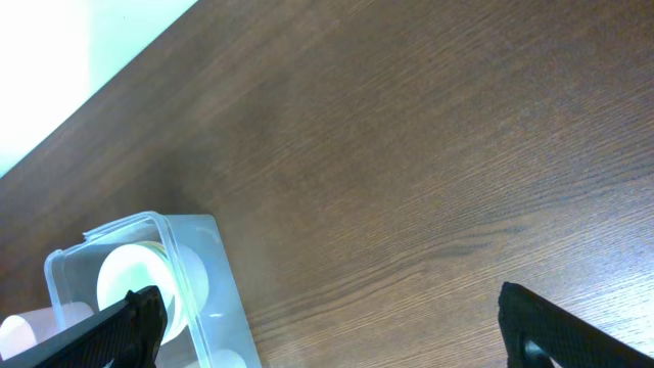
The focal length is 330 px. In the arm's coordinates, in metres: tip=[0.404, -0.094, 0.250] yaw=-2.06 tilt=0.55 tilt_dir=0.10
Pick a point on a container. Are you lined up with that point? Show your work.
Container: at (212, 343)
Where the gripper would land: (407, 222)
Gap right in the picture: about -0.180 m
Gap up in the picture: about -0.119 m
Picture right, in the arm's axes = (cos(yaw), sin(yaw)) = (cos(-2.06), sin(-2.06)) = (-0.470, -0.883)
Picture up, in the arm's axes = (-sin(yaw), cos(yaw)) = (0.883, -0.470)
Move = gap right * picture right + gap up * picture up = -0.180 * (-0.470, -0.883) + (-0.119) * (0.883, -0.470) = (-0.020, 0.215) m
Goal = tip + move = (0.404, -0.094) + (-0.020, 0.215) = (0.384, 0.121) m
Distance to move = sqrt((-0.020)^2 + 0.215^2) = 0.216 m
Lined up (within 0.02 m)? 0.216 >= 0.02, so no
